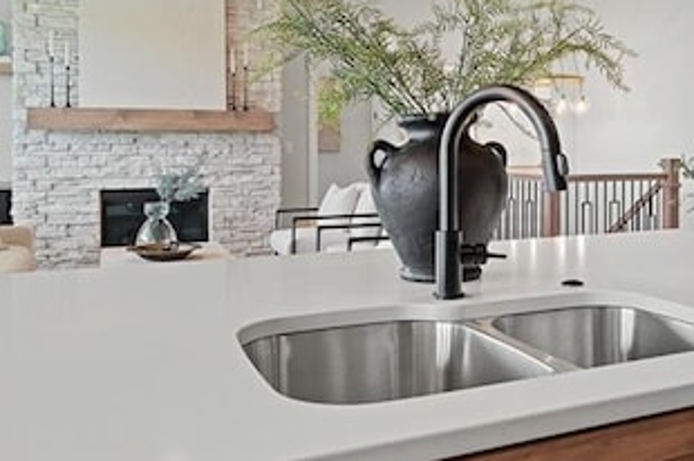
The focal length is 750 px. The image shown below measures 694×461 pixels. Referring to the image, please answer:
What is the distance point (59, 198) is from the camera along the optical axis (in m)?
6.22

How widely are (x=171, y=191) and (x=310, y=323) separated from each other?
3.84 metres

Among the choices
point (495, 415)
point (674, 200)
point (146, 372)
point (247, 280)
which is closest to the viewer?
point (495, 415)

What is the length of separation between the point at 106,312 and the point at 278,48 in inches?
26.6

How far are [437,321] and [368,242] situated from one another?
13.4 ft

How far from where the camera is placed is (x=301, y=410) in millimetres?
799

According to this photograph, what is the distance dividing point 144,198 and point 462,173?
5345 mm

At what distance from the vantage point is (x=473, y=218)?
1464 millimetres

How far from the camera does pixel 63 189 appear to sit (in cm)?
622

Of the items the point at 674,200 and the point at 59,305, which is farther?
the point at 674,200

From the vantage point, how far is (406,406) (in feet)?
2.66

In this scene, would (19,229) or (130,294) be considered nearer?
(130,294)

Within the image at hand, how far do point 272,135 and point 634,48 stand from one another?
3.49 metres

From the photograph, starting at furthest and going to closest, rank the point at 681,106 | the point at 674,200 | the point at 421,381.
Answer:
1. the point at 681,106
2. the point at 674,200
3. the point at 421,381

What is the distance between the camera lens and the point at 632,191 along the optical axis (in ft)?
21.0

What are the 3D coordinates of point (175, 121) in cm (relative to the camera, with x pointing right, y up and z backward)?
(-136, 90, -630)

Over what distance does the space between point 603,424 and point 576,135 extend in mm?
7368

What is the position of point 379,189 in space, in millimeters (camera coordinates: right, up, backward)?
(68, 84, -1511)

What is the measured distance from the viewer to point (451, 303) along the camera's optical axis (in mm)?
1305

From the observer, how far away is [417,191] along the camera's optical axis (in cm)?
145

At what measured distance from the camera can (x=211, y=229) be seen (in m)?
6.54

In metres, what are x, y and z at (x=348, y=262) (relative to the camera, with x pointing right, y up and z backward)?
(0.01, -0.07, -1.76)

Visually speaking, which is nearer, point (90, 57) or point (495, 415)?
point (495, 415)
